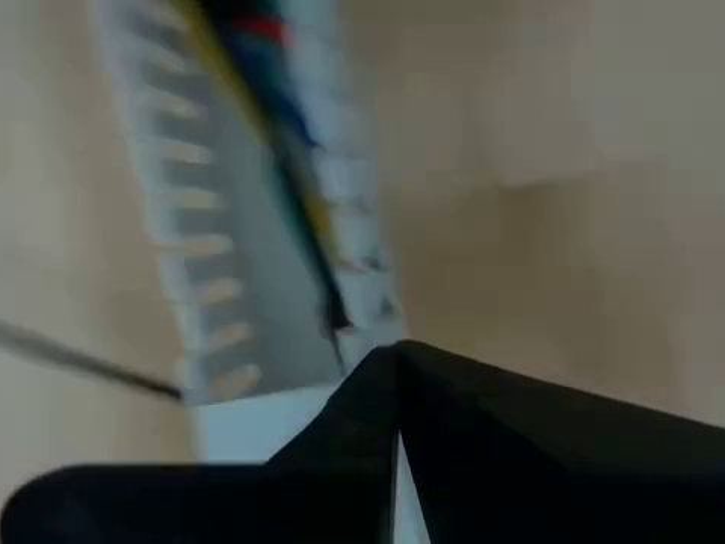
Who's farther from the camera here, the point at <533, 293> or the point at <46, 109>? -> the point at <46, 109>
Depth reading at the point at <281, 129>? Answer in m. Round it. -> approximately 0.15 meters
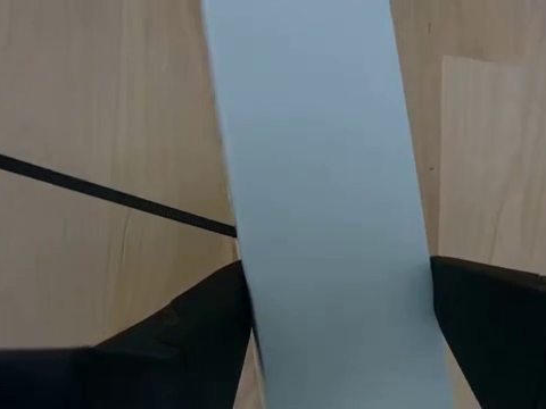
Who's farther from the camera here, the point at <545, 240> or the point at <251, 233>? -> the point at <545, 240>
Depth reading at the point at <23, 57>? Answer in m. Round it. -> approximately 0.12 meters
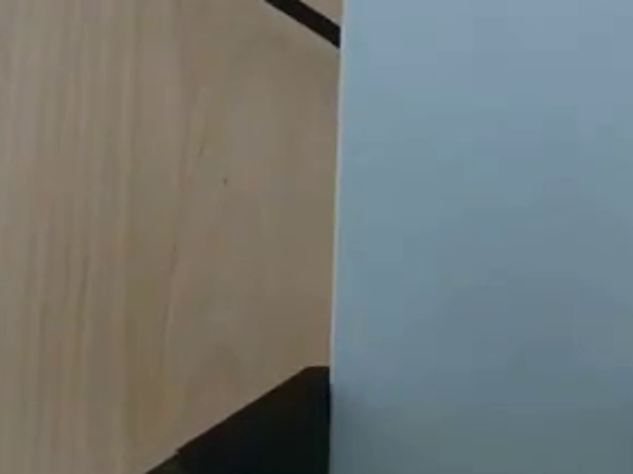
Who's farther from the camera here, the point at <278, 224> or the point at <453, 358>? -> the point at <278, 224>
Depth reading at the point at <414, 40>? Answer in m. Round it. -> approximately 0.10 meters
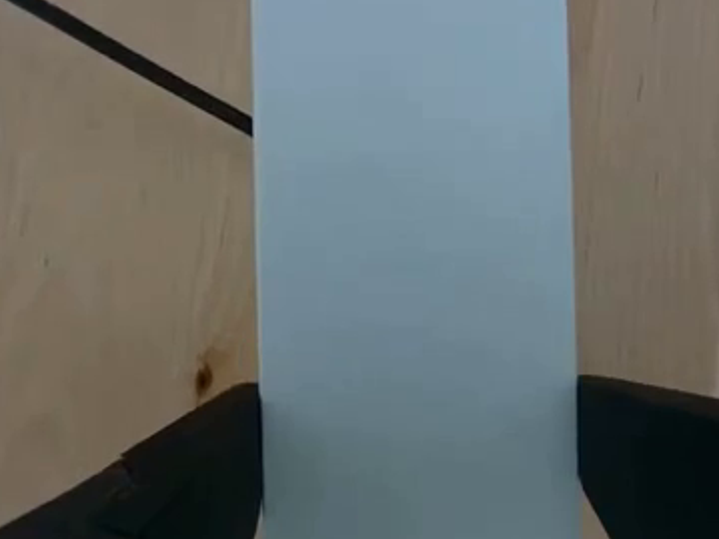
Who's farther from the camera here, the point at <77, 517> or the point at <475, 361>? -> the point at <475, 361>
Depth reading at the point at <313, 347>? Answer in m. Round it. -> approximately 0.10 meters
